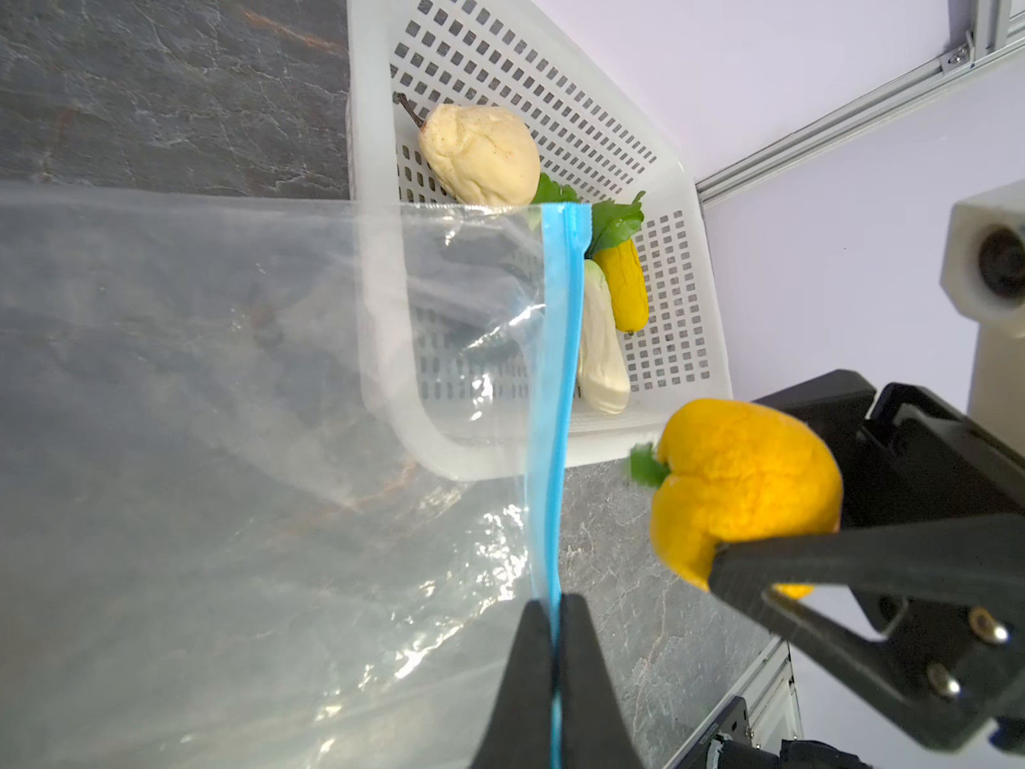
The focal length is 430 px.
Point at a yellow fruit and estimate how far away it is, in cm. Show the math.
Position in the image: (616, 260)
Endpoints: (612, 247), (640, 329)
Apparent size = √((640 - 612)² + (329 - 247)²) = 87 px
Physical size ≈ 7.9 cm
Depth = focal length × physical size / apparent size = 430 × 7.9 / 87 = 39.0 cm
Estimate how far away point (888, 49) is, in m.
0.586
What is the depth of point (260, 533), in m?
0.206
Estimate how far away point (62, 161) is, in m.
0.180
